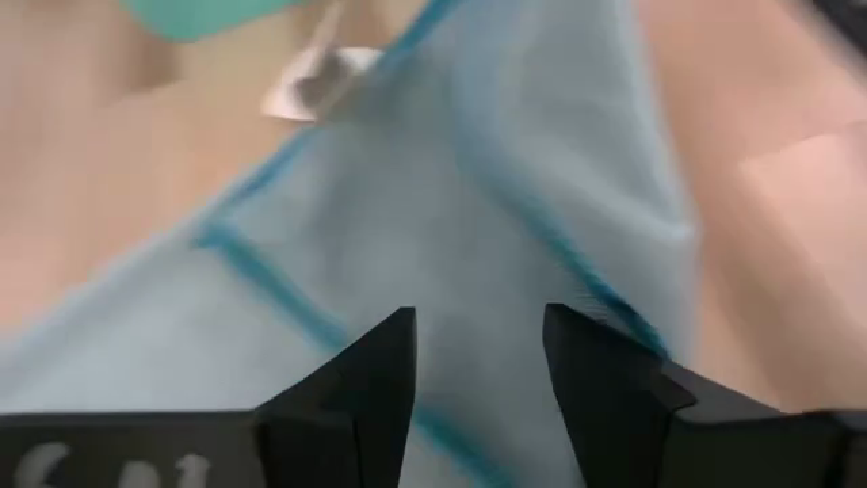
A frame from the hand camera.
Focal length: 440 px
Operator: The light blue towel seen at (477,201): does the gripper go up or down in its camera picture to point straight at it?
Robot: Up
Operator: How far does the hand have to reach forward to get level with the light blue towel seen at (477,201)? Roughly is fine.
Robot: 0.04 metres
